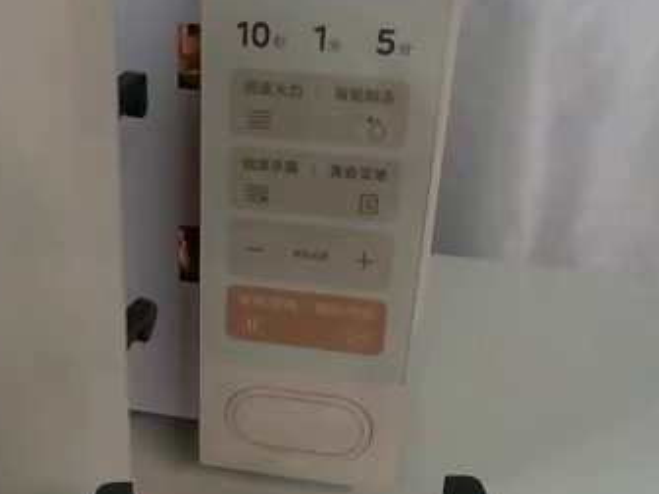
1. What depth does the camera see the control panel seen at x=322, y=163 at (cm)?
26.1 centimetres.
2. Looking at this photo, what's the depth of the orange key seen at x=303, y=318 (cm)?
28.5 centimetres.
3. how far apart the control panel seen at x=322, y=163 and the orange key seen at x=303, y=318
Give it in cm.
6.0 centimetres.
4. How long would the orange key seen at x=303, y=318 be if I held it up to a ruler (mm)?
58 millimetres.
